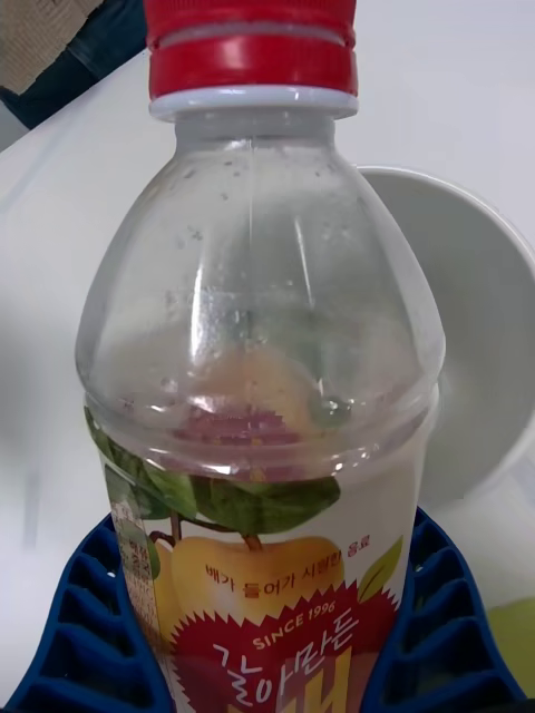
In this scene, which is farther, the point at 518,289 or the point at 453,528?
the point at 453,528

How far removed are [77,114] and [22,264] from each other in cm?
25.2

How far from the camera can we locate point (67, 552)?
18.92 inches

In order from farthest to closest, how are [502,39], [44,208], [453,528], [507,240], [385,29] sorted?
[44,208]
[385,29]
[502,39]
[453,528]
[507,240]

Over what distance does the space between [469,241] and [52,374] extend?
1.606ft

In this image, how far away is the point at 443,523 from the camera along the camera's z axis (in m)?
0.405

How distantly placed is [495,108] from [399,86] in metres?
0.113

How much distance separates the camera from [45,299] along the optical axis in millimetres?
580

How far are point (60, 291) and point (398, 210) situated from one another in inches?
18.26

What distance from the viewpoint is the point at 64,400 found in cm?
53.2

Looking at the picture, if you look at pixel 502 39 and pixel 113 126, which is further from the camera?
pixel 113 126

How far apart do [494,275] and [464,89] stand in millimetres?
373

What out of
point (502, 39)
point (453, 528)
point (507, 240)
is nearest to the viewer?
point (507, 240)

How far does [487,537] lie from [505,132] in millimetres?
422

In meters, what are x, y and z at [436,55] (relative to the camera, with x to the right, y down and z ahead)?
(0.207, -0.365, 0.517)

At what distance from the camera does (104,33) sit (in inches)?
24.84

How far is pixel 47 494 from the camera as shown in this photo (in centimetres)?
50.5

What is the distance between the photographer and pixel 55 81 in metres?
0.657

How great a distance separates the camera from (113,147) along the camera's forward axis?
620 mm

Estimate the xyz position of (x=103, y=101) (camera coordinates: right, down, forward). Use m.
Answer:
(-0.239, -0.387, 0.649)

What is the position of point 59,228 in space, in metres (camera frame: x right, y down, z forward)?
(-0.283, -0.183, 0.607)

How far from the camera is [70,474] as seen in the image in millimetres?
505

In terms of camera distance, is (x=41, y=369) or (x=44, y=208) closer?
(x=41, y=369)
